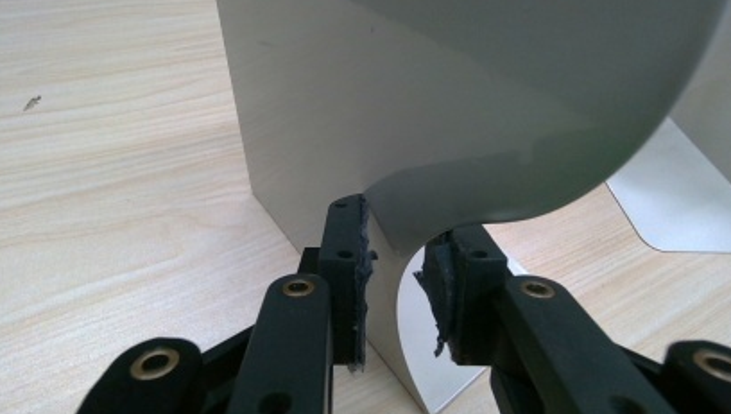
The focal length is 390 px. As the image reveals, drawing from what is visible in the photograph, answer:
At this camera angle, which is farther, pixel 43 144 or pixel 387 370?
pixel 43 144

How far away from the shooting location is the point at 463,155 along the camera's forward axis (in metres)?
0.071

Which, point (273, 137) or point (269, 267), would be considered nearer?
point (273, 137)

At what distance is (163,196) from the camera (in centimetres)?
20.1

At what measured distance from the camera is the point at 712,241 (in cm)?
21.6

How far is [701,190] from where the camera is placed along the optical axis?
0.802ft

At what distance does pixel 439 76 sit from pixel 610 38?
2.7cm

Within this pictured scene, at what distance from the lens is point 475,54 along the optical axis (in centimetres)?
6.2

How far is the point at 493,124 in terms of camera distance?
2.52 inches

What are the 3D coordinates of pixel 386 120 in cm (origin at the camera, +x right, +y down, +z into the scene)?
(0.4, -1.8, 8.4)

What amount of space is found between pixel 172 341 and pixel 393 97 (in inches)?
2.35

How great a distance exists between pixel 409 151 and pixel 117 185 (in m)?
0.185

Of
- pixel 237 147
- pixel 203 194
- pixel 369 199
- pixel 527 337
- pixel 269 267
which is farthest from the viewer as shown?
pixel 237 147

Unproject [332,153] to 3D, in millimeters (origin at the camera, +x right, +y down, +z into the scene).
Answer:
(-9, -15, 109)

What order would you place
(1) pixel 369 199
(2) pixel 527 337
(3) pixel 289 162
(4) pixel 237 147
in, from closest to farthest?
(2) pixel 527 337
(1) pixel 369 199
(3) pixel 289 162
(4) pixel 237 147

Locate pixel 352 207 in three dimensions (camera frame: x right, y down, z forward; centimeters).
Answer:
(-0.3, 0.0, 9.7)

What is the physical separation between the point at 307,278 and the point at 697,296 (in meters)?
0.212

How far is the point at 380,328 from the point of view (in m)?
0.134

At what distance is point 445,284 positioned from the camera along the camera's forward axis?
82 mm

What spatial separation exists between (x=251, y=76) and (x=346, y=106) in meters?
0.066

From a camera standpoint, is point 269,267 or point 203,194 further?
point 203,194

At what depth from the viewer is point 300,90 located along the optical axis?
108mm

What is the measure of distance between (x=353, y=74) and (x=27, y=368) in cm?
16.1
